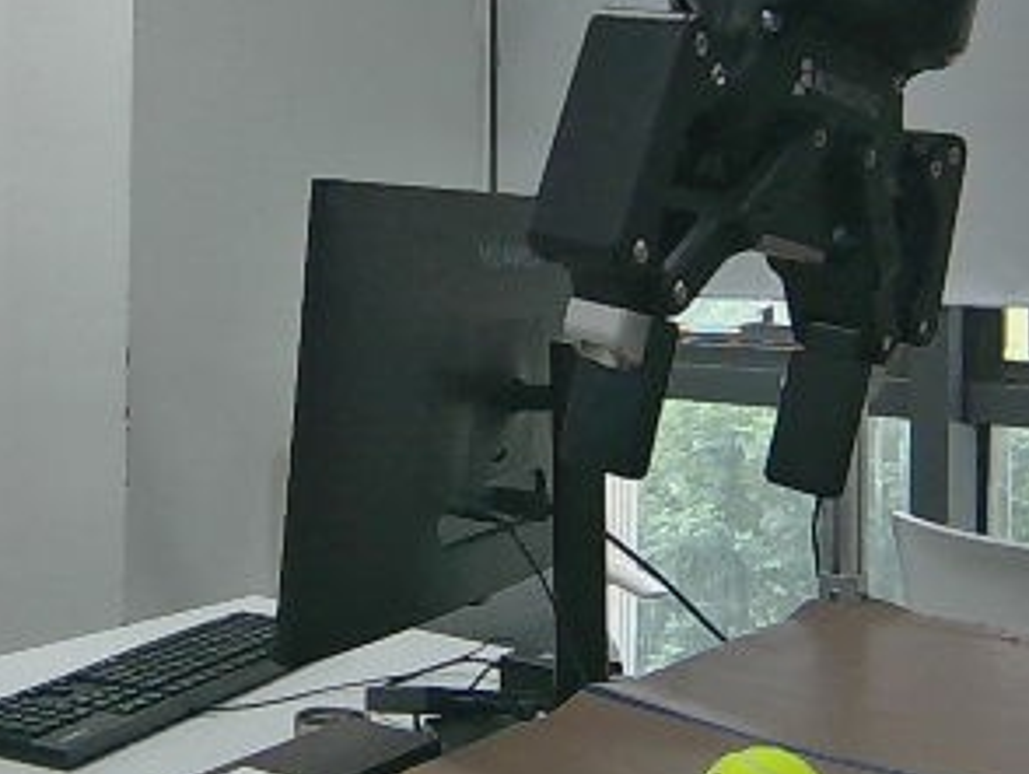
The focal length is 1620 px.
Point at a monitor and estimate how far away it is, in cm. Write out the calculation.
Location: (435, 499)
Endpoints: (441, 615), (475, 193)
Size in pixels = √((475 − 441)² + (615 − 193)²) = 423 px
Physical size ≈ 31.6 cm
Depth = focal length × physical size ÷ size in pixels = 1620 × 31.6 ÷ 423 = 121.0 cm
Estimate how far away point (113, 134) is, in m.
2.458
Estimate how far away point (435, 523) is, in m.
1.195
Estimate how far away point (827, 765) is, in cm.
96.6
